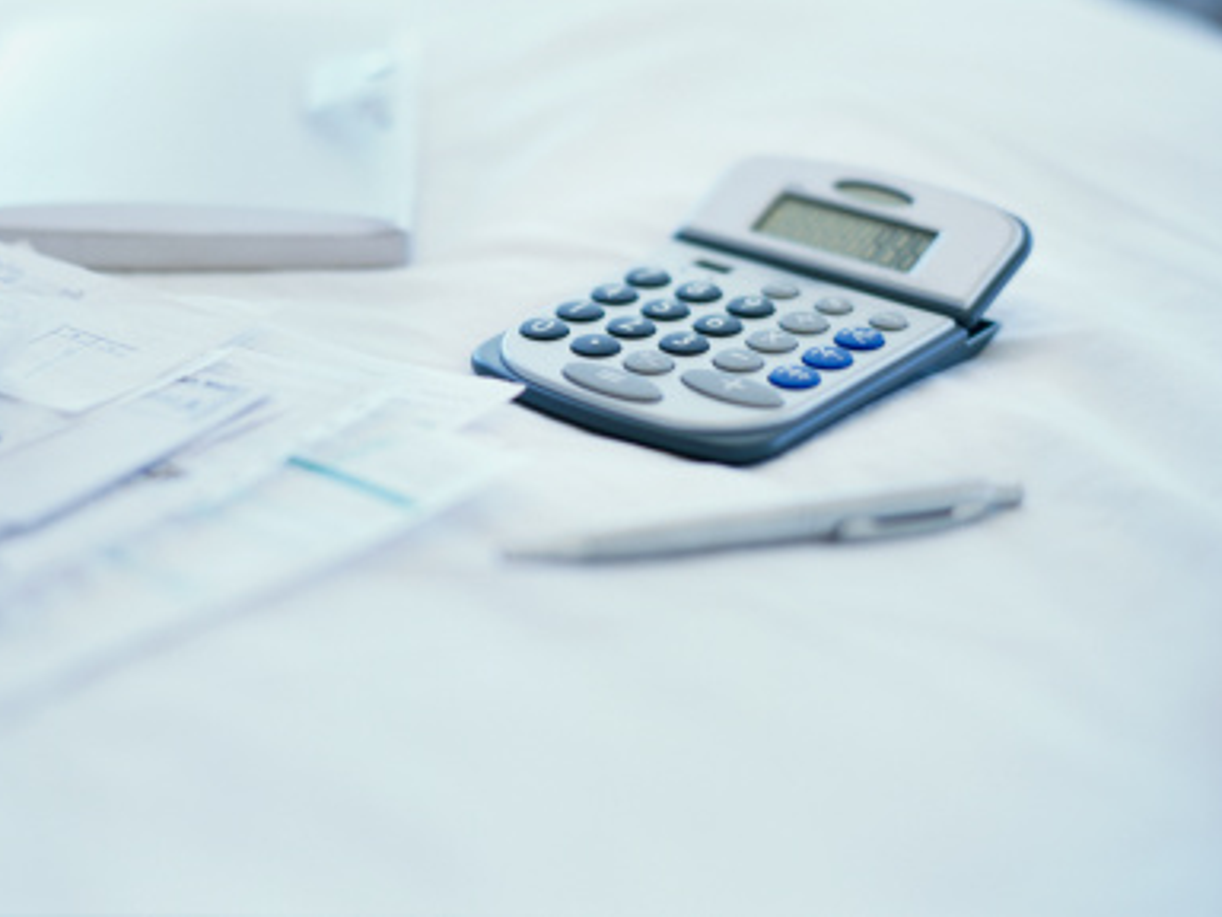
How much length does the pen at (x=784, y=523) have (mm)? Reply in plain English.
A ruler laid along the pen at (x=784, y=523) would read about 128 mm.
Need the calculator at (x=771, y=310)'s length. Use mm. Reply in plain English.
The estimated length of the calculator at (x=771, y=310) is 161 mm.
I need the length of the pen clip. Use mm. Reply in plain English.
The actual length of the pen clip is close to 45 mm.
